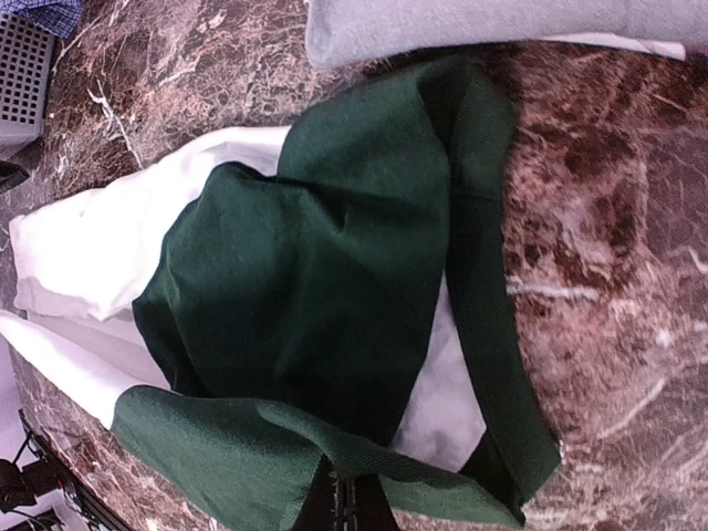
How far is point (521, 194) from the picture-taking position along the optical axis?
0.485 feet

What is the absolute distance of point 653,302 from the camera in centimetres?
12.5

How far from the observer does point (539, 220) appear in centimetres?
14.6

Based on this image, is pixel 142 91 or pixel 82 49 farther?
pixel 82 49

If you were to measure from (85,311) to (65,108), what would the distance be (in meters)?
0.233

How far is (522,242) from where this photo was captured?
0.493 feet

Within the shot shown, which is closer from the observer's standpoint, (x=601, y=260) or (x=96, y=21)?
(x=601, y=260)

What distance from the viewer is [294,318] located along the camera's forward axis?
0.190 m

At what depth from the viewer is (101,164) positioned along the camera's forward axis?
11.31 inches

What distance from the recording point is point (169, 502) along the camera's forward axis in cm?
30.3

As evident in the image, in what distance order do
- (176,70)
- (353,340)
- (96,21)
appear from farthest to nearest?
(96,21), (176,70), (353,340)

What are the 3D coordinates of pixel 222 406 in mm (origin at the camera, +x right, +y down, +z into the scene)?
(-52, 61, 151)

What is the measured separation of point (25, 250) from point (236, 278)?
1.336ft

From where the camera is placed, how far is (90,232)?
27.4cm

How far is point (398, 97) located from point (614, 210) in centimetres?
10.1

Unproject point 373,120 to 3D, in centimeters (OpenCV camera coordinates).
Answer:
(1.1, -5.7, 13.9)

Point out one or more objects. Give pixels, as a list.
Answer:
- grey basket (22, 77)

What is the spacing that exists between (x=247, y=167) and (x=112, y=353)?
22.4cm
